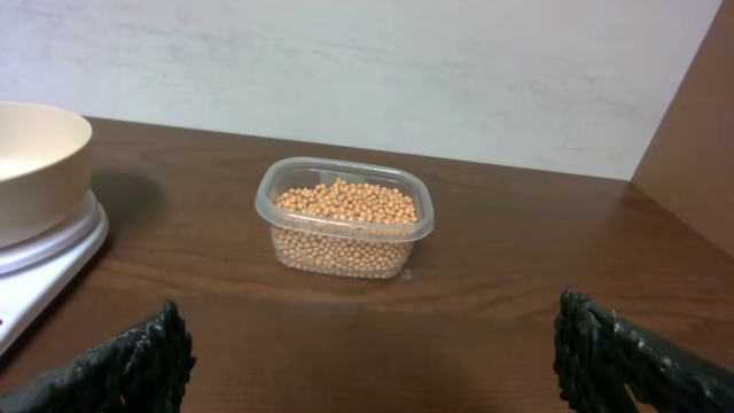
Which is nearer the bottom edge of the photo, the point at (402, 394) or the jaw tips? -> The point at (402, 394) is nearer the bottom of the photo than the jaw tips.
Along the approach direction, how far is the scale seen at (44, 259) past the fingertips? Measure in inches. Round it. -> Approximately 6 inches.
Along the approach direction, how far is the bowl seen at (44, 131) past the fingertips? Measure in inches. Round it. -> Approximately 10 inches.
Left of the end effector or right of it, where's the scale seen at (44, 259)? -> I'd say left.
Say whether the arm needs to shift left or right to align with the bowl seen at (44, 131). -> Left for the bowl seen at (44, 131).
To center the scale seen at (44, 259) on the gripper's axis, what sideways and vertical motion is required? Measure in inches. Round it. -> It's 10 inches left and 3 inches down in the gripper's frame.
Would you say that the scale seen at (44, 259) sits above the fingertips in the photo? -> Yes.
